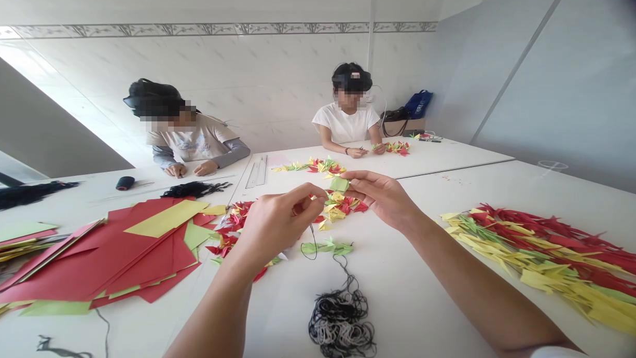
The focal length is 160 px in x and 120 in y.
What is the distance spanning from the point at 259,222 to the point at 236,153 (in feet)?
3.01

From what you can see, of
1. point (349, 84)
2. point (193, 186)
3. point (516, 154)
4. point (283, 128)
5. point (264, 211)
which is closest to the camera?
point (264, 211)

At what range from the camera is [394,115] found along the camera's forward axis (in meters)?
1.87

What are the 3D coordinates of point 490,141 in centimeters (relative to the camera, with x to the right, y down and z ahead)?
(145.8, -42.1, 125.9)

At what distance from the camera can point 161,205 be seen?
0.61 meters

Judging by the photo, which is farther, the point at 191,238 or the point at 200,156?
the point at 200,156

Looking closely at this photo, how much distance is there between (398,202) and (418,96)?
213.8 cm

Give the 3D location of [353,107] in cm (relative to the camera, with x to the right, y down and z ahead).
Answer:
(24.6, -63.7, 109.6)

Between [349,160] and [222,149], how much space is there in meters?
0.79

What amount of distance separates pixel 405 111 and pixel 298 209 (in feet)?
7.31

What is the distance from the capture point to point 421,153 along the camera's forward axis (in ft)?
2.68

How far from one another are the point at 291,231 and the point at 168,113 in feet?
3.69

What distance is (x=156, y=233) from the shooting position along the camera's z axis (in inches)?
19.11

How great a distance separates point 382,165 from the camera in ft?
2.43

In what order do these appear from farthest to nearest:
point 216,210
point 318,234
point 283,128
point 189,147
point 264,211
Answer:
point 283,128 → point 189,147 → point 216,210 → point 318,234 → point 264,211

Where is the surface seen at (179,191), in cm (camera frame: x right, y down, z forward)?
(-50.8, 6.4, 65.5)

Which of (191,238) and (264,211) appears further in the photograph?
(191,238)

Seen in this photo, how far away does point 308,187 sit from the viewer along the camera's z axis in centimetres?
20.4

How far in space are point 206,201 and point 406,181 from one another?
768mm

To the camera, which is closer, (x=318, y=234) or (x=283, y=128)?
(x=318, y=234)

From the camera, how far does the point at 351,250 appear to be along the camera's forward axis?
14.54 inches

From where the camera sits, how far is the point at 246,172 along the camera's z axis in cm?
83.4

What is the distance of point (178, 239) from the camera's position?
47.9cm
